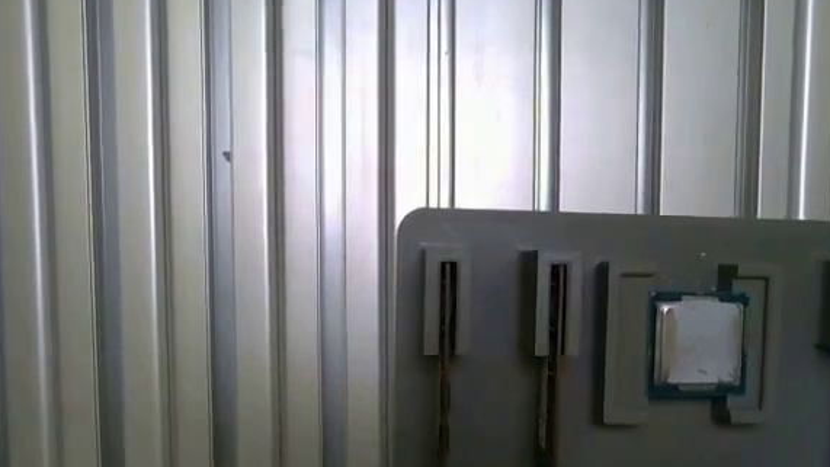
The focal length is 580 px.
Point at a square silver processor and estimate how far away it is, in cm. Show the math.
Location: (698, 329)
Edge pixels: (697, 389), (700, 297)
Apparent size = sqrt((700 - 697)**2 + (389 - 297)**2) = 92 px
Actual size ~ 3.2 cm
Depth = focal length * actual size / apparent size = 580 * 3.2 / 92 = 20.2 cm
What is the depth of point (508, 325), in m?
0.203
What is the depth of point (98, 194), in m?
0.201
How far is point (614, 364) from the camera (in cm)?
20.0
